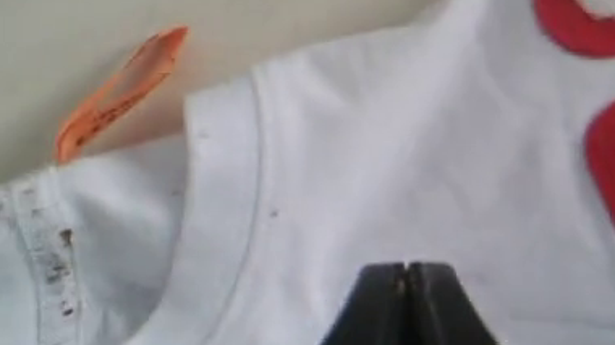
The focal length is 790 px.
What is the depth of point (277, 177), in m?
0.212
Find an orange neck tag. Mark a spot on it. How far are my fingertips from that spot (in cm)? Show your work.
Where the fingertips would meet: pixel (412, 322), depth ≈ 12.0 cm
Orange neck tag: pixel (151, 63), depth ≈ 23.0 cm
Ahead = object depth - fingertip depth = 23.0 - 12.0 = 11.0 cm
Right of the fingertips ≈ -7.4 cm
Down from the fingertips ≈ -4.5 cm
Straight-line distance = √(ahead² + right² + down²) = √(11.0² + (-7.4)² + (-4.5)²) = 14.0 cm
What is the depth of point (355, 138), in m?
0.220
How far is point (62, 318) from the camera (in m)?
0.210
